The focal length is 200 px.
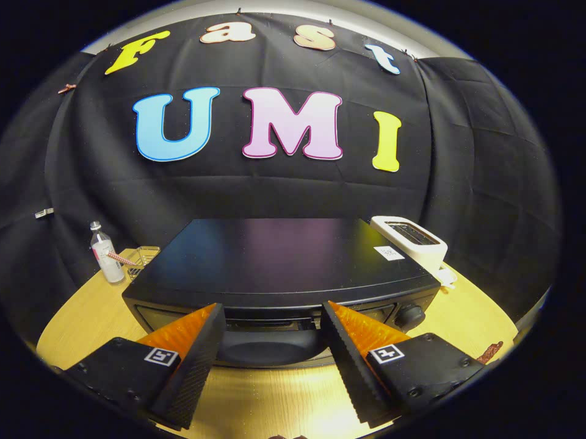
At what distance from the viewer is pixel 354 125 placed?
2.215 feet

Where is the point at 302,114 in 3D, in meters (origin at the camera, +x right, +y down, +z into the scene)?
(0.044, -0.423, 0.615)

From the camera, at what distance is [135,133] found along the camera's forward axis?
46.7cm

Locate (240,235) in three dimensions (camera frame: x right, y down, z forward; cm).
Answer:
(-6.9, 2.4, 25.8)

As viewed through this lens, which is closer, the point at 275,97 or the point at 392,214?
the point at 275,97

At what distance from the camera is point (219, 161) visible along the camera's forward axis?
0.596m

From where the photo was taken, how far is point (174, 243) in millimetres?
217

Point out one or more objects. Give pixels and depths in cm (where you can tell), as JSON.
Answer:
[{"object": "toaster oven", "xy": [276, 268], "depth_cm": 18.6}, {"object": "table", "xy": [81, 317]}]

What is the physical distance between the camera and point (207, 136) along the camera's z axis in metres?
0.559

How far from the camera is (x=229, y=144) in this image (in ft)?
1.927

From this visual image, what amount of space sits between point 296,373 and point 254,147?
679 mm

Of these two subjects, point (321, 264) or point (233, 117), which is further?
point (233, 117)

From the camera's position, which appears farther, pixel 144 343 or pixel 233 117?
pixel 233 117

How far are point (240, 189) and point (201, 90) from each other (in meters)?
0.445

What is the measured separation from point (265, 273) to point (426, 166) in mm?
1056

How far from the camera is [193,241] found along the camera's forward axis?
23.0 cm

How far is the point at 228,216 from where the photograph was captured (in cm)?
65.7

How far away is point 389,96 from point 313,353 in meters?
1.047
